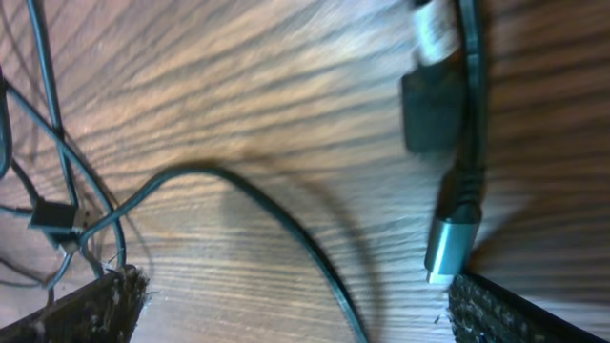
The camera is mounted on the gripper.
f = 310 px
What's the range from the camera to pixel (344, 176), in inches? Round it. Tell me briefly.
Maybe 4 in.
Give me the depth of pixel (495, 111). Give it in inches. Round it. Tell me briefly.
The camera is 3 in from pixel (495, 111).
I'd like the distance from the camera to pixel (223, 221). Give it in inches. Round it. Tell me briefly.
It's roughly 5 in from the lens.
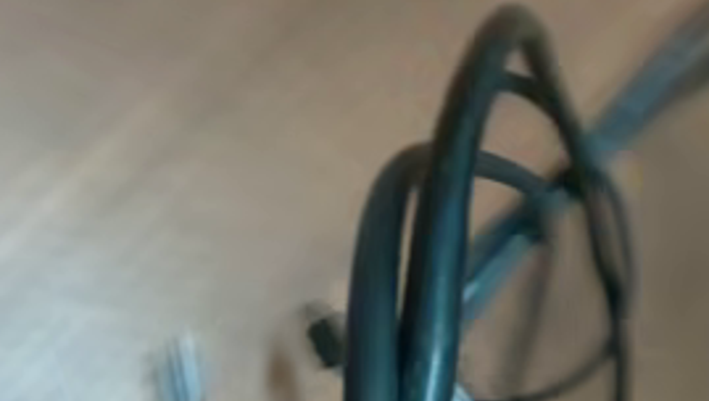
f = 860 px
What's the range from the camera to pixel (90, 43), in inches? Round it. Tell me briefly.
Maybe 14 in.
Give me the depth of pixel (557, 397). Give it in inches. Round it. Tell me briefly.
The camera is 15 in from pixel (557, 397).
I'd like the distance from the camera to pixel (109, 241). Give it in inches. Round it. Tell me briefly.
It's roughly 13 in from the lens.
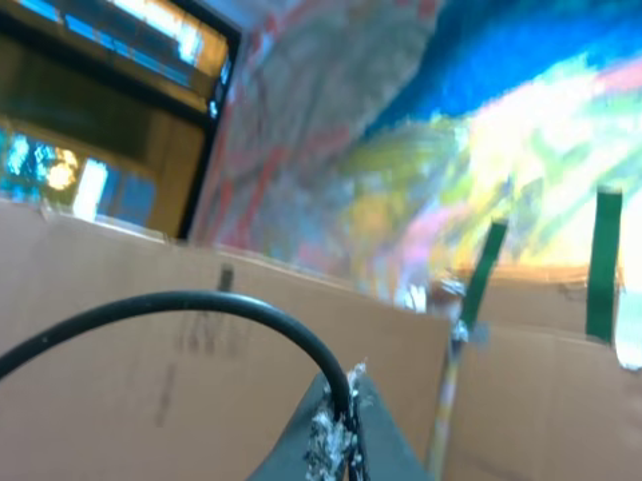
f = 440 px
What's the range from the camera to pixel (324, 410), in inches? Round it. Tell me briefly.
Maybe 3 in.
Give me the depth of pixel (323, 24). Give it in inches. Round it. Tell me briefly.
The camera is 65 in from pixel (323, 24).
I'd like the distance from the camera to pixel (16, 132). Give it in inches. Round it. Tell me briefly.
It's roughly 70 in from the lens.
